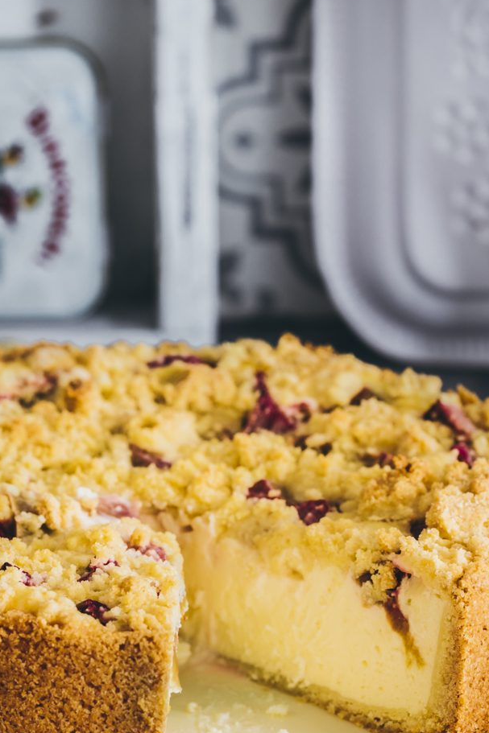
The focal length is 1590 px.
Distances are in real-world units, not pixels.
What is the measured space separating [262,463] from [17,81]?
151 centimetres

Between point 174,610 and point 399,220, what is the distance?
1888 millimetres

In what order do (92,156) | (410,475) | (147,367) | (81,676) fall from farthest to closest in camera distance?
(92,156) → (147,367) → (410,475) → (81,676)

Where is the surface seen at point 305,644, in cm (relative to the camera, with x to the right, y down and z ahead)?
(8, 35, 200)

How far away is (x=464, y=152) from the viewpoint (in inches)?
138

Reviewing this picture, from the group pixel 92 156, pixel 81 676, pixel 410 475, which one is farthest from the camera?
pixel 92 156

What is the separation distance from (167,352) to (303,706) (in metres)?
0.67

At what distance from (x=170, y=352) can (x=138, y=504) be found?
458mm

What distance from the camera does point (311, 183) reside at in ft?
11.7

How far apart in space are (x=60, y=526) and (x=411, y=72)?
6.01ft

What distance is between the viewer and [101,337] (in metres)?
3.38

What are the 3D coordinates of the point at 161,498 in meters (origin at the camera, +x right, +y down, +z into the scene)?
(-0.11, 0.17, 2.04)

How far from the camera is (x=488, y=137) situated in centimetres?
349

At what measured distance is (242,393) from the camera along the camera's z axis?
2.31 meters

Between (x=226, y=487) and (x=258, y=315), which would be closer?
(x=226, y=487)

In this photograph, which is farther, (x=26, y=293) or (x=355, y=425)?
(x=26, y=293)

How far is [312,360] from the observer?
96.3 inches

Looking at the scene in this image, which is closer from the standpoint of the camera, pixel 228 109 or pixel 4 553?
pixel 4 553

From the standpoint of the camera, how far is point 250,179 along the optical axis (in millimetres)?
3600

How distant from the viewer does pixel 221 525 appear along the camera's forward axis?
204cm

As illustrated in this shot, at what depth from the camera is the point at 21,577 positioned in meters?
1.75

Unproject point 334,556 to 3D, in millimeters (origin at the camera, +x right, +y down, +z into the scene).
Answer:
(111, 233, 1946)

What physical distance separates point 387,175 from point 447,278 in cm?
27
